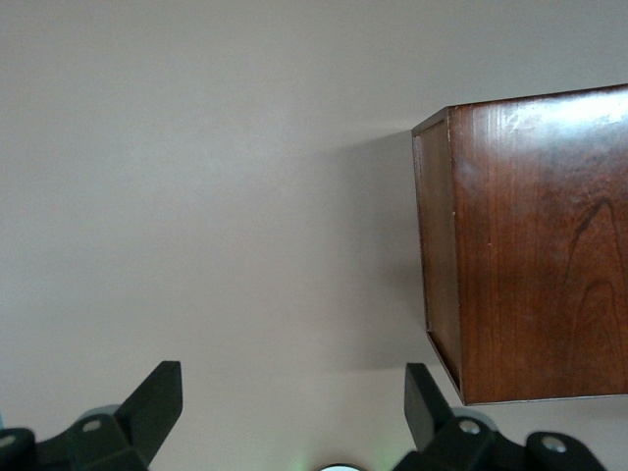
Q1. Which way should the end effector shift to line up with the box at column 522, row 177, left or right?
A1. right

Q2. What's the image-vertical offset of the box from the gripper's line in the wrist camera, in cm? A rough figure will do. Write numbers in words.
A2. up eleven centimetres

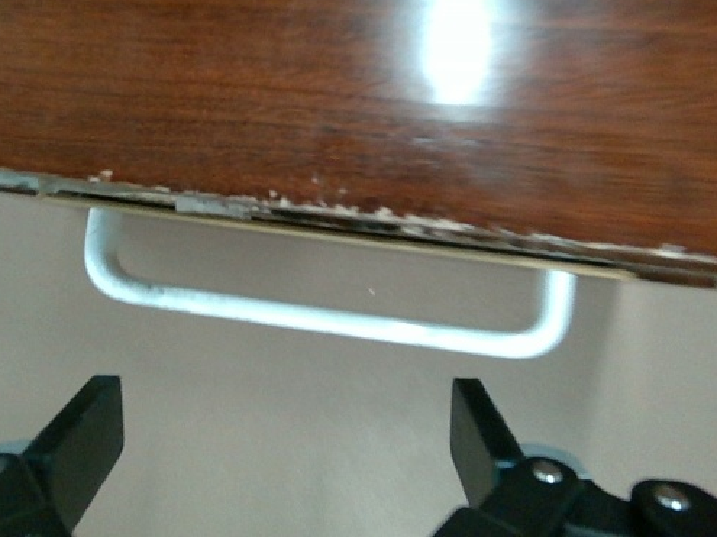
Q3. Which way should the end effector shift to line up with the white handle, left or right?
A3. left

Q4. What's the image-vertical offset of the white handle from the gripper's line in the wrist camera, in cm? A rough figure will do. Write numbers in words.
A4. up three centimetres

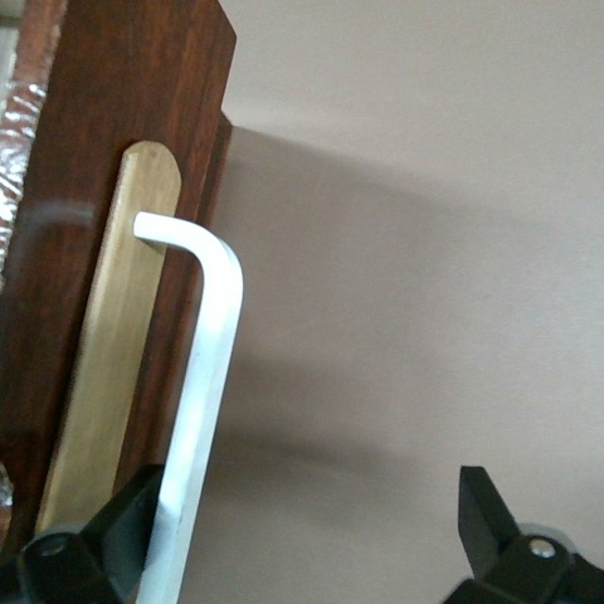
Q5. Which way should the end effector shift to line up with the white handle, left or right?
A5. left

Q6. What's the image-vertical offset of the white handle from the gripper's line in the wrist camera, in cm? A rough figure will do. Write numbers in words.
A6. up six centimetres

